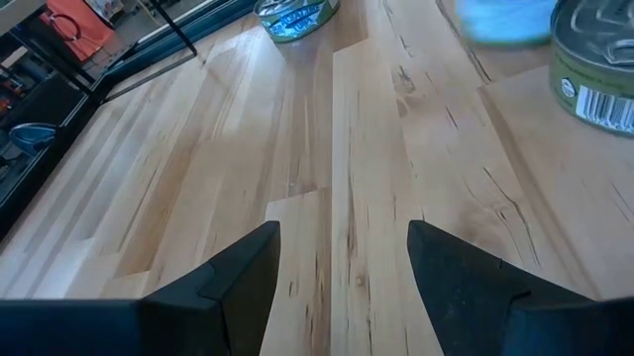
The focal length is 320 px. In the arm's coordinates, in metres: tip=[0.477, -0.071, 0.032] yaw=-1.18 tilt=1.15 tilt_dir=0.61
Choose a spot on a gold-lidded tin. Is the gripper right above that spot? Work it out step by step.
Gold-lidded tin: at (590, 24)
Spot straight below the gripper: (385, 283)
Error right in the picture ≈ 0.108 m
Error up in the picture ≈ 0.074 m
Picture right, in the arm's axes = (cos(yaw), sin(yaw)) = (cos(-1.18), sin(-1.18)) = (0.381, -0.925)
Picture up, in the arm's axes = (-sin(yaw), cos(yaw)) = (0.925, 0.381)
Move = error right × picture right + error up × picture up = 0.108 × (0.381, -0.925) + 0.074 × (0.925, 0.381) = (0.110, -0.072) m
Target = tip + move = (0.477, -0.071) + (0.110, -0.072) = (0.587, -0.143) m
Length of the move = √(0.110² + (-0.072)²) = 0.131 m
Lined up (within 0.02 m)? 0.131 ≥ 0.02, so no
